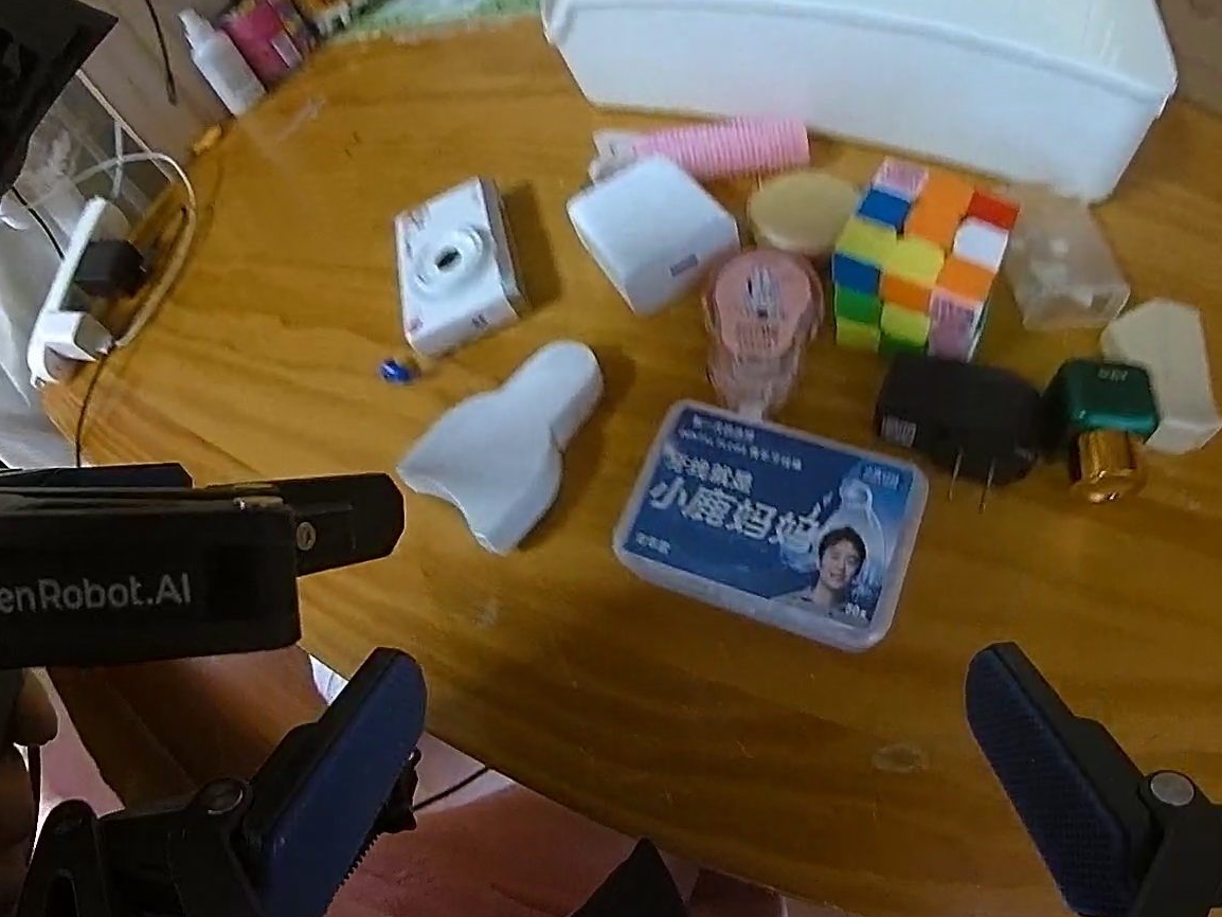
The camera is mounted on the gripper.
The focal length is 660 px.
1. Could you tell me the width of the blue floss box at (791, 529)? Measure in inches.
2.3
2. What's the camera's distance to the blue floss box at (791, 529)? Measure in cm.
19.1
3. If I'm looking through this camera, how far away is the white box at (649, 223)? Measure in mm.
252
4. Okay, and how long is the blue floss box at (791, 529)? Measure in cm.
8.6
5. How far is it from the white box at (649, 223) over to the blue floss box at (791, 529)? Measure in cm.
13.9
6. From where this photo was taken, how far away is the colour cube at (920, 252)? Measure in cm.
20.0
